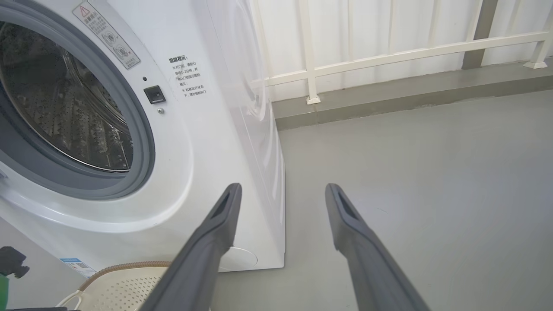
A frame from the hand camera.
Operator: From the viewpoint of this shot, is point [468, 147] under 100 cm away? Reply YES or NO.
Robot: YES.
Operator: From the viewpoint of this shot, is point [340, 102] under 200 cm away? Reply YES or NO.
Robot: YES.
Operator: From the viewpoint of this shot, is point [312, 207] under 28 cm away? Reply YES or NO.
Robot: NO.
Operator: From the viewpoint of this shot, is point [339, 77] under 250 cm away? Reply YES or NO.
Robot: YES.
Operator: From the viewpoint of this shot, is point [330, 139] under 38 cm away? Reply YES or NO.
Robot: NO.
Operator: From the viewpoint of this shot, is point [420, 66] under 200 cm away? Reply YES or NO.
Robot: YES.
